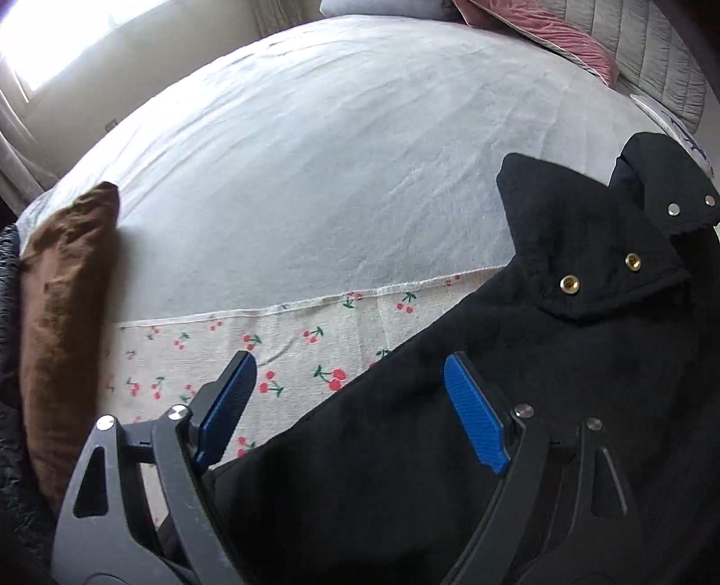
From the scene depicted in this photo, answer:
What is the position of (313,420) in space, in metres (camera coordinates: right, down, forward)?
(-0.019, 0.068, 0.126)

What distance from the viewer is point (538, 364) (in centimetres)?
11.6

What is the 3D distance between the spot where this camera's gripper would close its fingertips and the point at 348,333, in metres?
0.025

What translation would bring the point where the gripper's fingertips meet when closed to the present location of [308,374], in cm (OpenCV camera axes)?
(-2.3, 1.5, 1.5)

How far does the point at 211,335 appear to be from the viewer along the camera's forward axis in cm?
16.1

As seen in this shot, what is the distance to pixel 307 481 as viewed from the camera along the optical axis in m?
0.110

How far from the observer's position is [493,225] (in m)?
0.180

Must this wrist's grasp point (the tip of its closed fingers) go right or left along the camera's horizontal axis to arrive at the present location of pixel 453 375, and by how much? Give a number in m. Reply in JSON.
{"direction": "right", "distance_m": 0.043}

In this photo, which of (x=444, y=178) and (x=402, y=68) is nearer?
(x=444, y=178)

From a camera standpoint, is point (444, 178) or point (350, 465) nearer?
point (350, 465)

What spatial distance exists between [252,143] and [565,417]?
35.2cm

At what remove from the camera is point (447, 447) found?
110 millimetres

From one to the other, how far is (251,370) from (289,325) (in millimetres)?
51

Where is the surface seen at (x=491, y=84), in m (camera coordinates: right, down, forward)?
(0.224, -0.320, 0.312)

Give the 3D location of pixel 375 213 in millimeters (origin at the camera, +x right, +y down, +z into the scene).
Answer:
(18, -51, 194)

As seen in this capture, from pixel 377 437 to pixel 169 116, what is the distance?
23.92 inches

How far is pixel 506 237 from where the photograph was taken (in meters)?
0.174

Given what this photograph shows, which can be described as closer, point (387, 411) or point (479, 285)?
point (387, 411)

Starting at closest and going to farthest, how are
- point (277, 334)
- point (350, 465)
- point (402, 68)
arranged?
1. point (350, 465)
2. point (277, 334)
3. point (402, 68)

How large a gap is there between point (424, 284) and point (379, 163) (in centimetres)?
12.1

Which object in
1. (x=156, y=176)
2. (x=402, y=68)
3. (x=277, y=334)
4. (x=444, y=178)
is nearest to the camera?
(x=277, y=334)

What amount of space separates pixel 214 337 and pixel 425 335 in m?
0.128

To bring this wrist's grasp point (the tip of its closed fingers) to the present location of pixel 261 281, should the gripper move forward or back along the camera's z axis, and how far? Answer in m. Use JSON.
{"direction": "forward", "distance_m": 0.046}

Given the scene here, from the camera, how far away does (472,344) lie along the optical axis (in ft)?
0.428

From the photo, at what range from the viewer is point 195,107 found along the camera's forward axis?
0.369 metres

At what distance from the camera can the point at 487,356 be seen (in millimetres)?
127

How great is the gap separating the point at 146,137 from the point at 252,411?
1.711 feet
